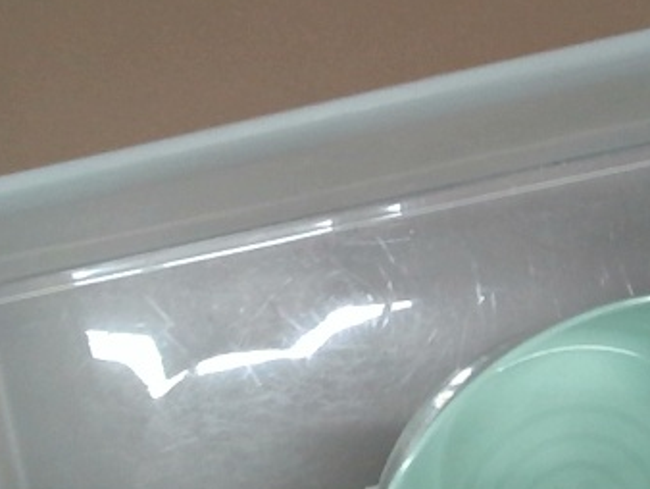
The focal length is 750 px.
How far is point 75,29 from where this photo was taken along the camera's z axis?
0.888 feet

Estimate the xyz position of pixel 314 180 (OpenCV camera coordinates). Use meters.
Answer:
(-0.003, -0.020, 0.242)

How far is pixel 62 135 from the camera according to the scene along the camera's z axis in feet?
0.884

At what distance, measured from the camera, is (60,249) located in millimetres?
259

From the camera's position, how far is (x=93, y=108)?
0.880 ft

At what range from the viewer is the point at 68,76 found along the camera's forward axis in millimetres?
270

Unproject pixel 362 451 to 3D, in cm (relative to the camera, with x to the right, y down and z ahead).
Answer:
(1.3, 6.9, 24.6)

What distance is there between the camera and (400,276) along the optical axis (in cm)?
24.7

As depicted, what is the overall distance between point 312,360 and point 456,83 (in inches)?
5.06

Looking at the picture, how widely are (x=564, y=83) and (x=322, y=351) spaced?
0.129 m

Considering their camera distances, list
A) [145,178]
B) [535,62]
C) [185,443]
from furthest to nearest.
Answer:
[185,443]
[145,178]
[535,62]

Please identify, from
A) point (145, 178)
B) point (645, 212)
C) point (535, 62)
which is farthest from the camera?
point (645, 212)

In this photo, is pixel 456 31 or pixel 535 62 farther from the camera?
pixel 456 31

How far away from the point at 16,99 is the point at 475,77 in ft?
0.606

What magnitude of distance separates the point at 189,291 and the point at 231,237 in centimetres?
2.4

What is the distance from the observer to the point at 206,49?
0.263 metres

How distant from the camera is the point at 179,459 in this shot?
0.842 ft

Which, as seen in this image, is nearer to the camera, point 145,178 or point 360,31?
point 145,178

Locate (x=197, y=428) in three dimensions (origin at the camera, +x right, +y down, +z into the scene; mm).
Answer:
(-43, 63, 256)

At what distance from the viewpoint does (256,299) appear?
0.835 feet

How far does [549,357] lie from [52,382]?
17.3 centimetres

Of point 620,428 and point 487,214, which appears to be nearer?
point 620,428

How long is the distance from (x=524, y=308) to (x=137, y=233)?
130mm
